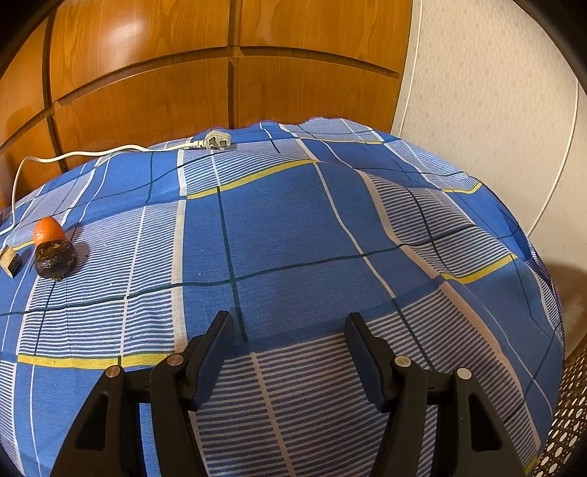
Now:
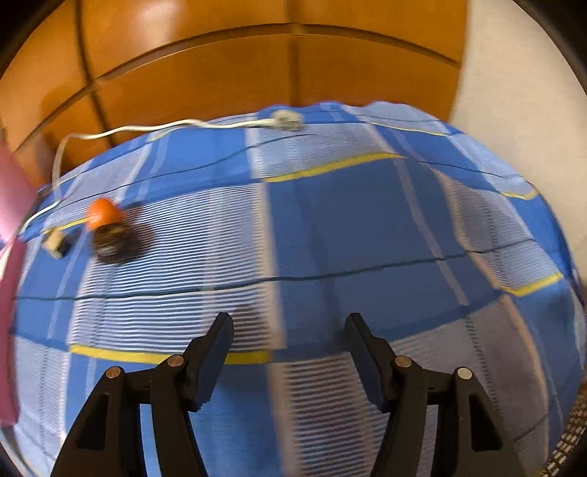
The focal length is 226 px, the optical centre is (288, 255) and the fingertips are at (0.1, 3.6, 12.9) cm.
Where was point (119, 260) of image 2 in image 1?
[56, 275]
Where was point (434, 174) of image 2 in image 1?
[359, 177]
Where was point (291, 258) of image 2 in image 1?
[201, 264]
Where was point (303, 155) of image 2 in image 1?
[227, 170]
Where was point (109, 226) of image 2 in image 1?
[49, 243]
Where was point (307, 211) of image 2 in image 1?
[223, 221]
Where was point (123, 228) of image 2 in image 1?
[60, 244]
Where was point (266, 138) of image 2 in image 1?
[195, 157]
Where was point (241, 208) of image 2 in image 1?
[164, 223]
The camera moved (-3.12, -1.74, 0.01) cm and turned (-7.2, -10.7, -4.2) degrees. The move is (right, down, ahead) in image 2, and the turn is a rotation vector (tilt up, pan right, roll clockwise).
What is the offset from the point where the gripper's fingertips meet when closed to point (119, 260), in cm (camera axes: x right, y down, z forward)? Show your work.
Match in image 1: (56, 275)
Lens distortion: large, but it has little effect on this depth
Without the rotation = (56, 275) rotated by (7.2, 10.7, 4.2) degrees = (129, 232)
Shift in y = 232 - 260 = -28 px
Pixels from centre = 232 - 255 = -23 px
Depth = (focal length · move down - pixels from centre · move ahead) / shift = (226 · (-1.74) - (-23) · 0.01) / (-28) = (-393.24 - (-0.23)) / (-28) = -393.01 / (-28) = 14.0 cm
Right of the camera ≈ -13.2 cm
Down from the camera ≈ 0.3 cm
From the fingertips = (right, down, depth) - fingertips = (-13.2, 0.3, 14.0) - (0.1, 3.6, 12.9) = (-13.3, -3.3, 1.1) cm
Between the fingers? no
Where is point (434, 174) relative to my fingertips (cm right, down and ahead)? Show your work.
Match in image 1: (359, 177)
Lens distortion: too large to triangulate
Depth by eye ≈ 16.6 cm
Right of the camera ≈ 13.4 cm
Down from the camera ≈ -7.4 cm
From the fingertips = (right, down, depth) - fingertips = (13.4, -7.4, 16.6) - (0.1, 3.6, 12.9) = (13.3, -11.0, 3.7) cm
Between the fingers? no
